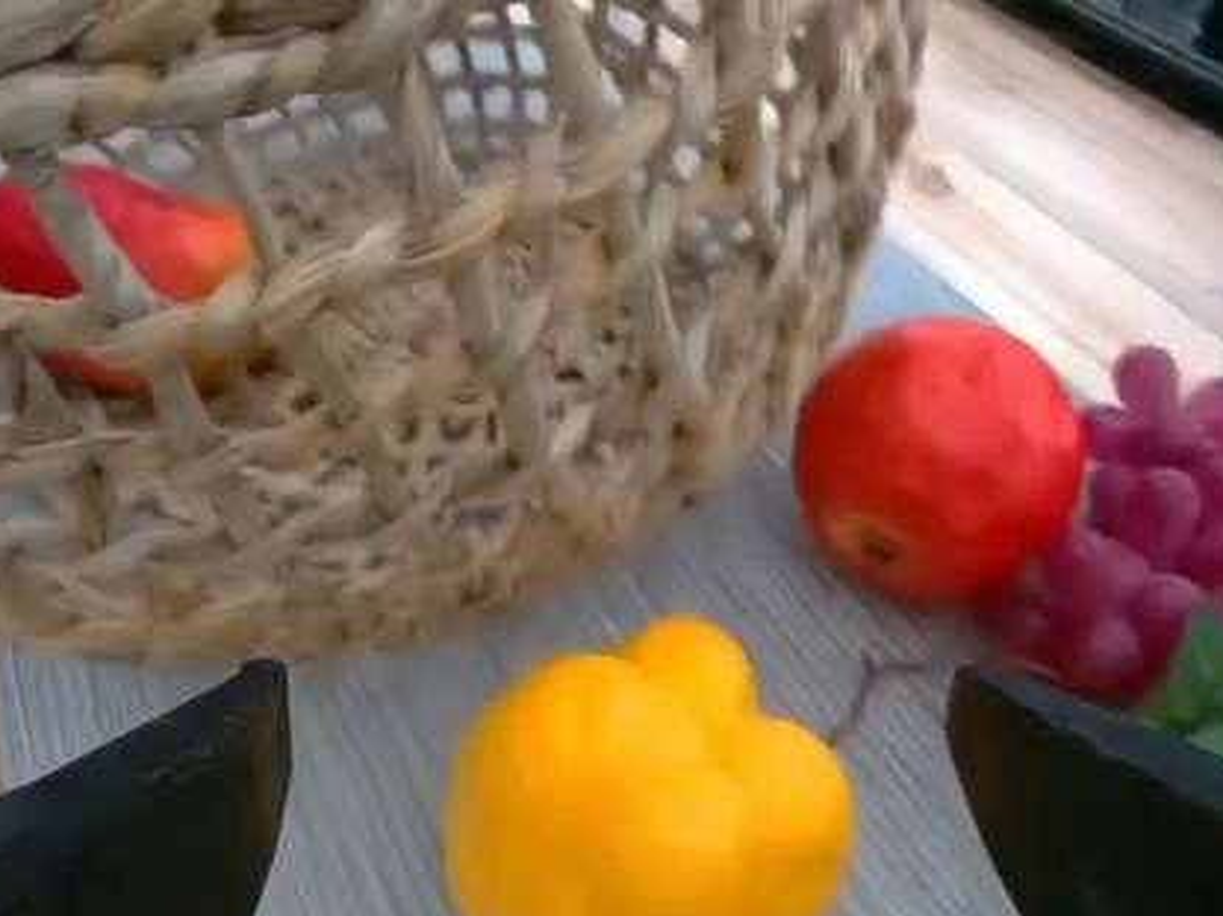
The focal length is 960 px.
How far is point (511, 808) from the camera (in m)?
0.169
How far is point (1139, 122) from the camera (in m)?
0.476
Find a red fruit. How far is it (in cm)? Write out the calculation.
Position in the image: (938, 425)
Edges: (832, 561), (1036, 356)
Size in the image = √((1036 - 832)² + (561 - 356)²) = 289 px
True size ≈ 7.3 cm
Distance from the camera = focal length · true size / size in the image = 960 · 7.3 / 289 = 24.2 cm
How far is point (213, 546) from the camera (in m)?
0.163
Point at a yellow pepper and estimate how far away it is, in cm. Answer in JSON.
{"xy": [649, 820], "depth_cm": 15.8}
